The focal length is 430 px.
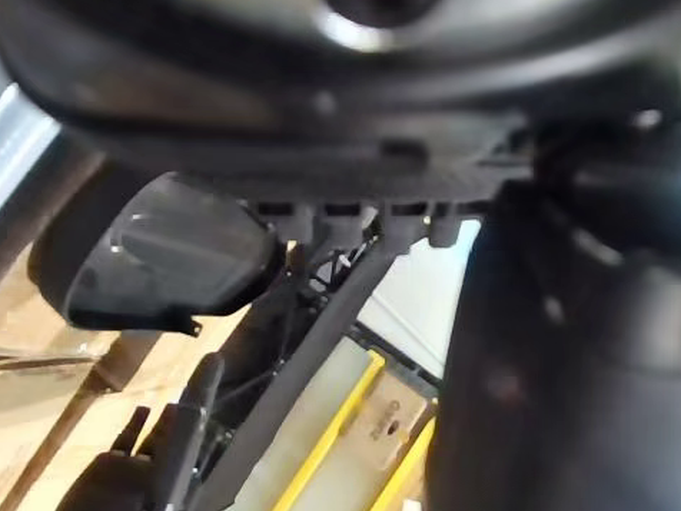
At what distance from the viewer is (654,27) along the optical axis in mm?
41

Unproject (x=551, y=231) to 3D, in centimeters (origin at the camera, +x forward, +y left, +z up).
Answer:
(4.8, -2.5, 0.3)

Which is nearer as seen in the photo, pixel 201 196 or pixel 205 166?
pixel 205 166

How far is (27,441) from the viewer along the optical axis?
405 mm

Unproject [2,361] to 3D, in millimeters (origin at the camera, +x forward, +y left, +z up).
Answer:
(343, 261, -83)

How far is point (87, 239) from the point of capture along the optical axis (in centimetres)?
30.1

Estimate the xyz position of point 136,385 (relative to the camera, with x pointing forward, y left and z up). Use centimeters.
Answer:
(52.2, 24.4, -15.8)

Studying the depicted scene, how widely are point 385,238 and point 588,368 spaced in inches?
2.71

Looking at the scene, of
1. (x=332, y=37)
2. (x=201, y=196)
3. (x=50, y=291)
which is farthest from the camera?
(x=201, y=196)

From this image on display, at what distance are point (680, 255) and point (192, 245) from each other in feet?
1.385

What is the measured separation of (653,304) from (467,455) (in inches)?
1.32

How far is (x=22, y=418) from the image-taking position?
0.386m

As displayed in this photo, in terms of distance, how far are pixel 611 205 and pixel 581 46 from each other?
17 millimetres

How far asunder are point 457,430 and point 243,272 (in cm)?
50.3

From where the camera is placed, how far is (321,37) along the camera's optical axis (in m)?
0.045

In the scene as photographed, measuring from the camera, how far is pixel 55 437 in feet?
1.436

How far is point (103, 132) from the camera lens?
0.055 meters

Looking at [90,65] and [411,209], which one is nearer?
[90,65]

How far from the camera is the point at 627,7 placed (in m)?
0.040

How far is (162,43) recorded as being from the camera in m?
0.046

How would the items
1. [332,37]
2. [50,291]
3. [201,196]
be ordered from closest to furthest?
[332,37] → [50,291] → [201,196]

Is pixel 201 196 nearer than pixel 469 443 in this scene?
No
